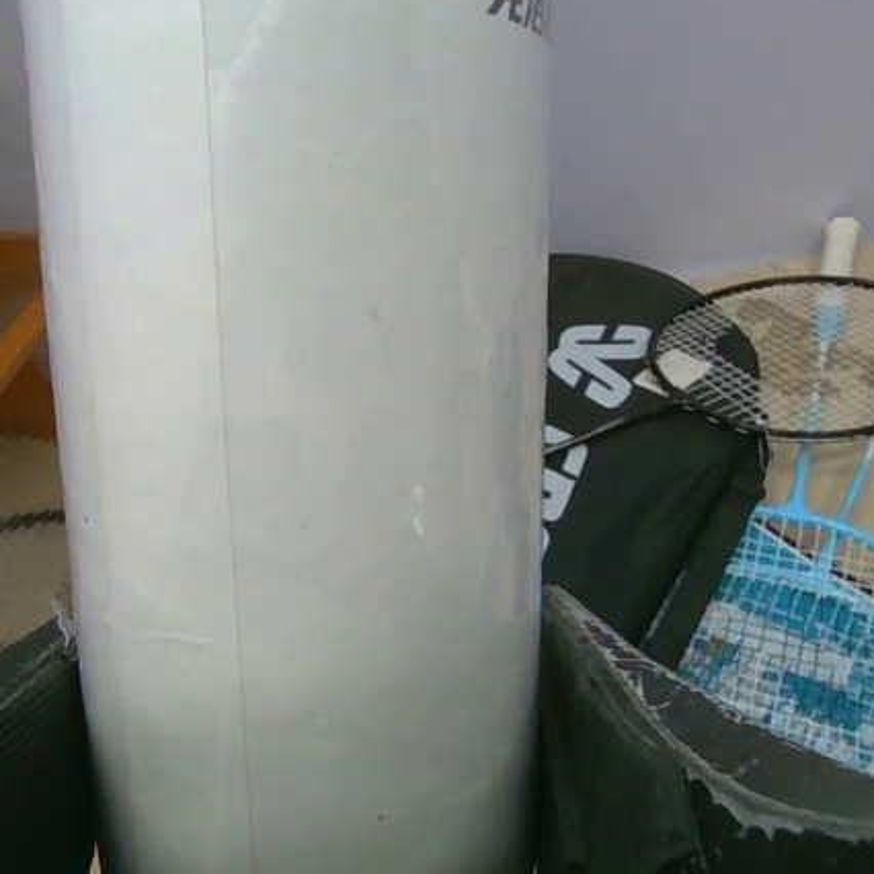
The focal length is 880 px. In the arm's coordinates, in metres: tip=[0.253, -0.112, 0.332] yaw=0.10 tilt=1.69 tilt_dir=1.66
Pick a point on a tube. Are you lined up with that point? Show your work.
Tube: pixel (308, 407)
Spot straight below the gripper: below the picture
Offset right in the picture ≈ 0.003 m
Offset up in the picture ≈ -0.028 m (as if seen from straight overhead; perspective puts the point's pixel above the landing spot)
Picture right, in the arm's axes = (cos(yaw), sin(yaw)) = (cos(0.10), sin(0.10)) = (0.995, 0.100)
Picture up, in the arm's axes = (-sin(yaw), cos(yaw)) = (-0.100, 0.995)
Move = offset right × picture right + offset up × picture up = 0.003 × (0.995, 0.100) + (-0.028) × (-0.100, 0.995) = (0.006, -0.028) m
Goal = tip + move = (0.253, -0.112) + (0.006, -0.028) = (0.259, -0.140) m
Length of the move = √(0.006² + (-0.028)²) = 0.029 m
Lined up (within 0.02 m)? 0.029 ≥ 0.02, so no
